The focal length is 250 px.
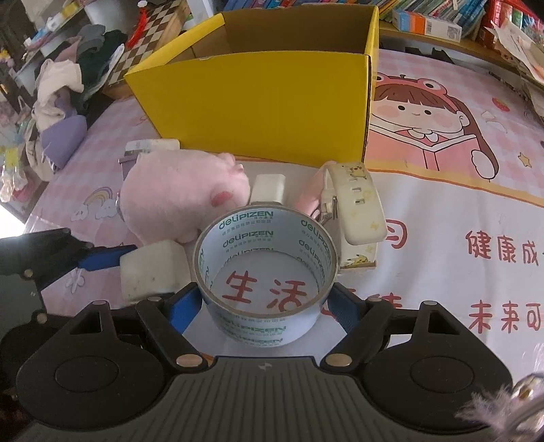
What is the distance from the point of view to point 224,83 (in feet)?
0.60

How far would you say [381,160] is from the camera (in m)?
0.23

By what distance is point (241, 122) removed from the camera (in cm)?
22.0

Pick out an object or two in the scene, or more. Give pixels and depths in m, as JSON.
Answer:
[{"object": "eraser block", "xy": [153, 269], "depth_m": 0.178}, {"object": "cream watch strap", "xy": [357, 211], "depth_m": 0.113}, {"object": "white charger", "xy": [268, 187], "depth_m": 0.205}]

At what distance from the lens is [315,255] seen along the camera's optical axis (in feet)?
0.50

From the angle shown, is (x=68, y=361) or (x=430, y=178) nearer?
(x=68, y=361)

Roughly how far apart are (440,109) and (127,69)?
587 millimetres

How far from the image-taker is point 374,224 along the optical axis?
11.0cm

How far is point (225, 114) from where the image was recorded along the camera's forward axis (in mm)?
217

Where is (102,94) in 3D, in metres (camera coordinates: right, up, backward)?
(-0.383, 0.313, -0.450)

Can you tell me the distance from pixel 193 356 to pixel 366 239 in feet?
0.29

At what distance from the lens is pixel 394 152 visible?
23.0 centimetres

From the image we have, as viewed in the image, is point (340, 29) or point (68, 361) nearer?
point (68, 361)

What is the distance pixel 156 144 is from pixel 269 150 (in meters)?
0.12

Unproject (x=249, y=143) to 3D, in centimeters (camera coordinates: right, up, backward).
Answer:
(-1.5, 8.3, -24.3)

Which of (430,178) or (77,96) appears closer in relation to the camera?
(430,178)

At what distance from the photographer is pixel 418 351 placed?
5.2 centimetres
